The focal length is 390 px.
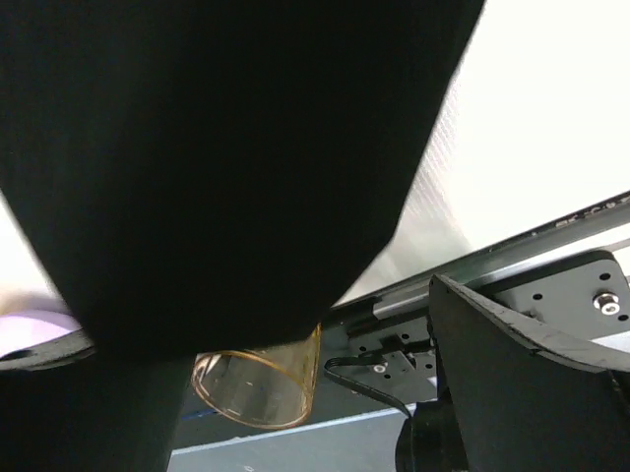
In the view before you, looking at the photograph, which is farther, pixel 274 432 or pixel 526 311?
pixel 274 432

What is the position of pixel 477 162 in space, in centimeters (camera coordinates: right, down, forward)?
(9.4, -4.5, 22.7)

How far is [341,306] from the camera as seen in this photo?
32.5cm

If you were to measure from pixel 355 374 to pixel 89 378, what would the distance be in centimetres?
30.7

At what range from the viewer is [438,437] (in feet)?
0.63

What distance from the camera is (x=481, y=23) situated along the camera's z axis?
0.607 feet

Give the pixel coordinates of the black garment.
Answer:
(217,147)

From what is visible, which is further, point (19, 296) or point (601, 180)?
point (19, 296)

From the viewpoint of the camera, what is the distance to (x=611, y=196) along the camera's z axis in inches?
8.74

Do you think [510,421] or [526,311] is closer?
[510,421]

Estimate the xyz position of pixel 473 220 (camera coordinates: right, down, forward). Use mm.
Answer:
(101, -12, 250)

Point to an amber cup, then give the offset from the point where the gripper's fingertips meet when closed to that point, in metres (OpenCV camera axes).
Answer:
[261,383], offset (-0.042, 0.091, 0.136)

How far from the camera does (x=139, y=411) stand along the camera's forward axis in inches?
3.74

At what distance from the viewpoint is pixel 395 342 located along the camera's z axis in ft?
1.07

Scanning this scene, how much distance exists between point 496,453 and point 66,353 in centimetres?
10.0

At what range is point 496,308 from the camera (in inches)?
4.19

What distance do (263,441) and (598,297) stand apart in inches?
15.98

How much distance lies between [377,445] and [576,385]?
42.7cm

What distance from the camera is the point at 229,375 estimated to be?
0.925 ft
